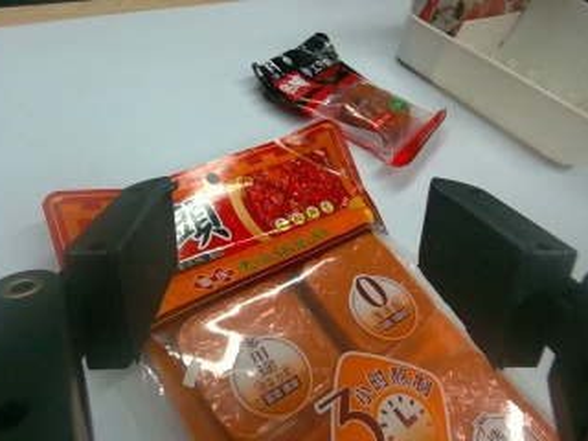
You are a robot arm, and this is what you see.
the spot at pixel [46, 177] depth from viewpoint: 23cm
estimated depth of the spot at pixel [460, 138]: 37cm
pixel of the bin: [530, 111]
